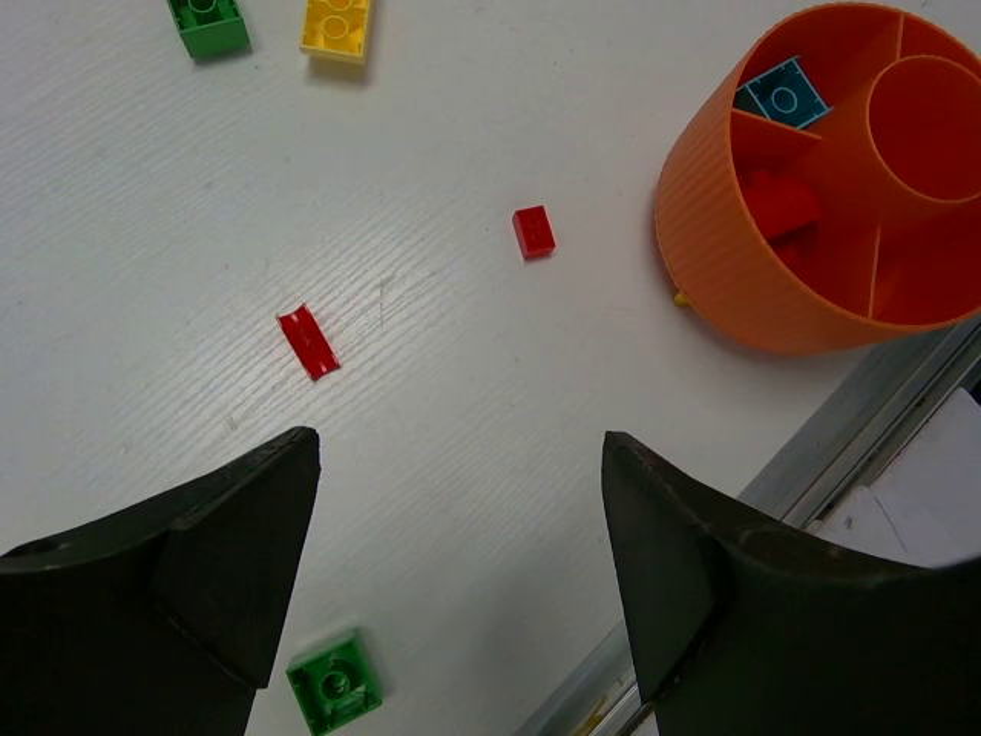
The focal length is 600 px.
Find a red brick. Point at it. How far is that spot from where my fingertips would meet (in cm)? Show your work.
Where the fingertips would meet: pixel (457, 441), depth ≈ 14.9 cm
Red brick: pixel (535, 230), depth ≈ 31.6 cm
Ahead = object depth - fingertip depth = 31.6 - 14.9 = 16.7 cm
Right of the fingertips ≈ 3.5 cm
Down from the fingertips ≈ -9.2 cm
Straight-line distance = √(ahead² + right² + down²) = √(16.7² + 3.5² + (-9.2)²) = 19.4 cm
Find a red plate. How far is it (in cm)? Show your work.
Position in the image: (308, 342)
Opposite edges: (291, 311), (325, 373)
Span in pixels = √((325 - 291)² + (373 - 311)²) = 71 px
Physical span ≈ 3.4 cm
Depth = focal length · physical span / span in pixels = 600 · 3.4 / 71 = 28.7 cm
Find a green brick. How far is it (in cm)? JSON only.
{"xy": [334, 684], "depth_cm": 26.3}
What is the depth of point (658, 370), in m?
0.33
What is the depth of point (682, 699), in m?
0.09
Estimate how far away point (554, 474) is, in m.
0.31
